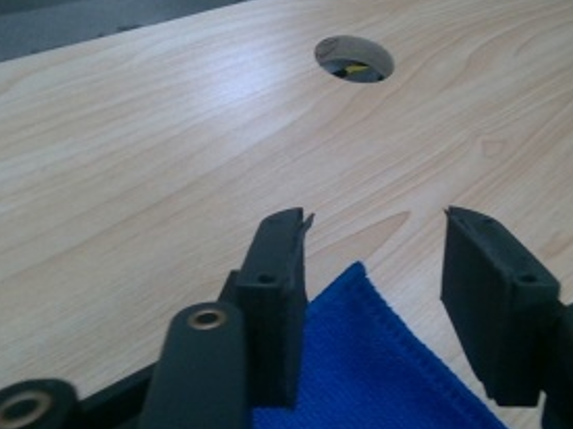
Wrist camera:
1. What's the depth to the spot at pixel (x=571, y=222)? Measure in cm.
20.5 centimeters
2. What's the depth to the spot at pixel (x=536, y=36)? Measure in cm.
31.7 centimeters
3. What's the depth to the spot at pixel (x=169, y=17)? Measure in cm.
134.0 centimeters
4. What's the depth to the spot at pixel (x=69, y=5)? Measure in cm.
132.1 centimeters
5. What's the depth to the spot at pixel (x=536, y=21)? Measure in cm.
33.1 centimeters
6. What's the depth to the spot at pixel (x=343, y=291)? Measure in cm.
15.1 centimeters
